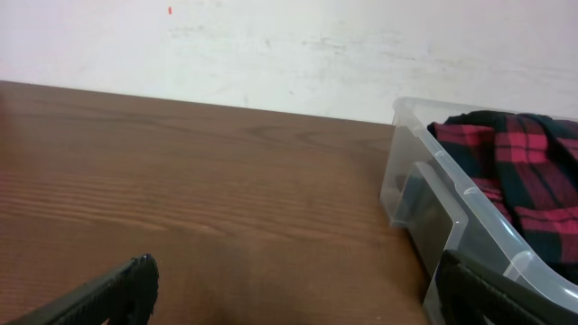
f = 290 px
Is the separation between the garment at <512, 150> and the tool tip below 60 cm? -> yes
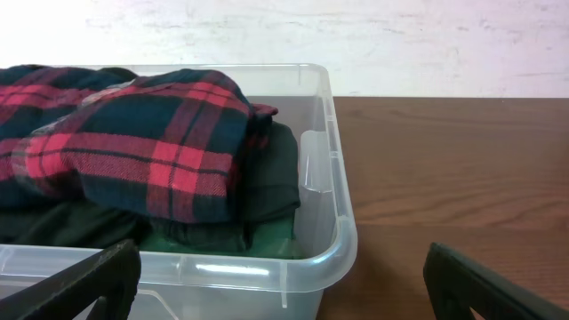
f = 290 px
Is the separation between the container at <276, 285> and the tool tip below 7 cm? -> yes
